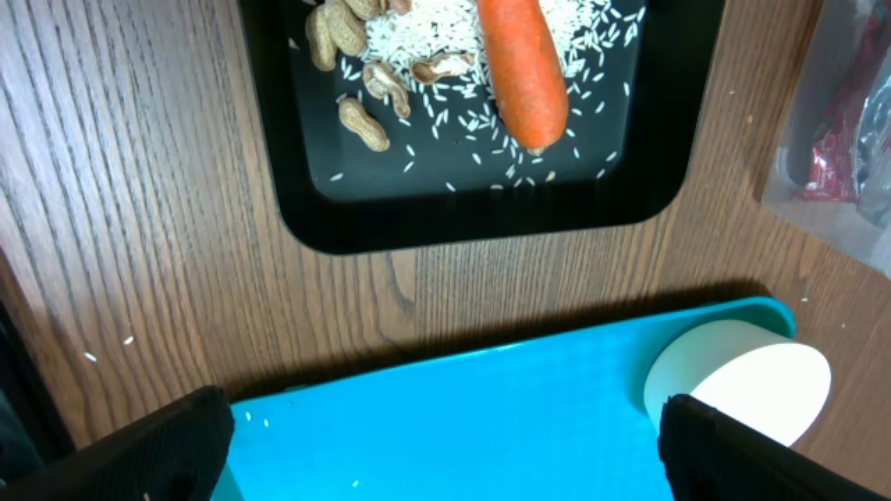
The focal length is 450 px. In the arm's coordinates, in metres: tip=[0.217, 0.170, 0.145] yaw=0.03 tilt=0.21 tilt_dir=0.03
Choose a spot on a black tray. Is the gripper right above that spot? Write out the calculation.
Black tray: pixel (387, 209)
Going straight down, the gripper lands at: (383, 189)
Offset right in the image ~ 0.002 m
Offset up in the image ~ -0.009 m
Image right, in the arm's axes = (cos(yaw), sin(yaw)) = (cos(0.03), sin(0.03)) = (1.000, 0.030)
Image up, in the arm's axes = (-sin(yaw), cos(yaw)) = (-0.030, 1.000)
Move = offset right * image right + offset up * image up = 0.002 * (1.000, 0.030) + (-0.009) * (-0.030, 1.000) = (0.002, -0.009) m
Goal = tip + move = (0.217, 0.170) + (0.002, -0.009) = (0.219, 0.161) m
Length of the move = sqrt(0.002**2 + (-0.009)**2) = 0.009 m
Lined up (within 0.02 m)? 0.009 < 0.02, so yes
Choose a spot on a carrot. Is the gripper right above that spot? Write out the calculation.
Carrot: pixel (524, 61)
Going straight down, the gripper lands at: (383, 189)
Offset right in the image ~ 0.059 m
Offset up in the image ~ 0.061 m
Image right, in the arm's axes = (cos(yaw), sin(yaw)) = (cos(0.03), sin(0.03)) = (1.000, 0.030)
Image up, in the arm's axes = (-sin(yaw), cos(yaw)) = (-0.030, 1.000)
Move = offset right * image right + offset up * image up = 0.059 * (1.000, 0.030) + 0.061 * (-0.030, 1.000) = (0.057, 0.063) m
Goal = tip + move = (0.217, 0.170) + (0.057, 0.063) = (0.274, 0.233) m
Length of the move = sqrt(0.057**2 + 0.063**2) = 0.085 m
Lined up (within 0.02 m)? 0.085 >= 0.02, so no
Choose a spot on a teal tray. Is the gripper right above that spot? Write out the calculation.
Teal tray: pixel (511, 422)
Going straight down, the gripper lands at: (383, 189)
Offset right in the image ~ 0.082 m
Offset up in the image ~ -0.179 m
Image right, in the arm's axes = (cos(yaw), sin(yaw)) = (cos(0.03), sin(0.03)) = (1.000, 0.030)
Image up, in the arm's axes = (-sin(yaw), cos(yaw)) = (-0.030, 1.000)
Move = offset right * image right + offset up * image up = 0.082 * (1.000, 0.030) + (-0.179) * (-0.030, 1.000) = (0.087, -0.177) m
Goal = tip + move = (0.217, 0.170) + (0.087, -0.177) = (0.304, -0.007) m
Length of the move = sqrt(0.087**2 + (-0.177)**2) = 0.197 m
Lined up (within 0.02 m)? 0.197 >= 0.02, so no
